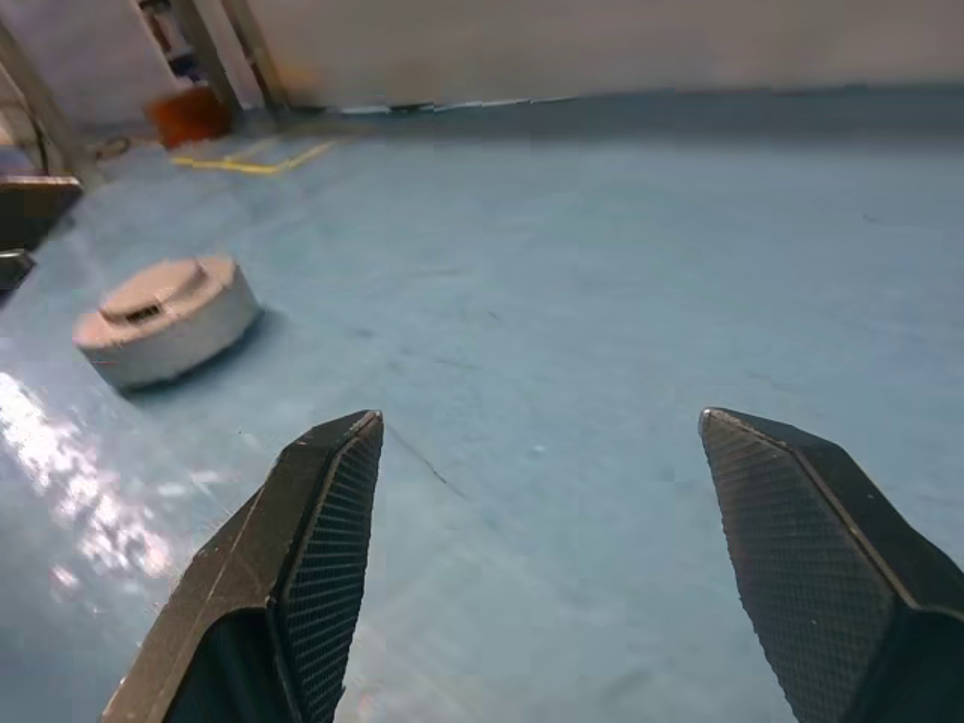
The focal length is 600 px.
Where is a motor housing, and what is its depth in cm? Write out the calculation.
Location: (166, 318)
Edge pixels: (89, 361), (244, 278)
Apparent size = sqrt((244 - 89)^2 + (361 - 278)^2) = 176 px
True size: about 9.3 cm
Distance from the camera = focal length * true size / apparent size = 600 * 9.3 / 176 = 31.7 cm
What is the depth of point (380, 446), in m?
0.099
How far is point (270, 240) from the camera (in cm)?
47.7
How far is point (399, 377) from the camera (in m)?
0.277
